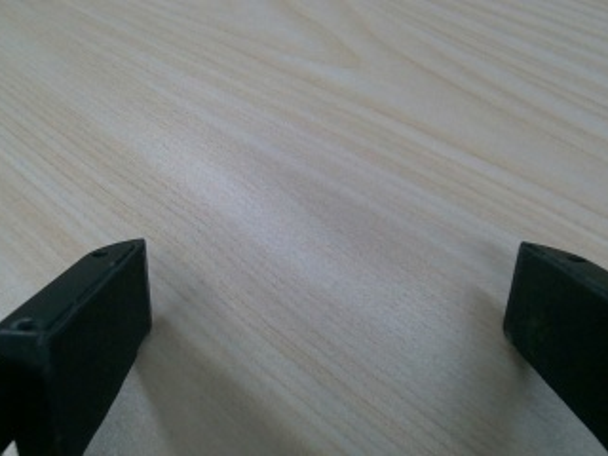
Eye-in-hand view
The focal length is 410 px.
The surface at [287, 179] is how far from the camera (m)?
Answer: approx. 0.122 metres
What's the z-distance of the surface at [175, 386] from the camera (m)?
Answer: approx. 0.093 metres
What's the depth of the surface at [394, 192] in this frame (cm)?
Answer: approx. 12.1 centimetres
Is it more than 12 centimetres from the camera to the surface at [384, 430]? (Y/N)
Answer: N
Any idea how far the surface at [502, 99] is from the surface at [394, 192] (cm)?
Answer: approx. 5.6 centimetres
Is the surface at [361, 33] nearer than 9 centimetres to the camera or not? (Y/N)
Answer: N
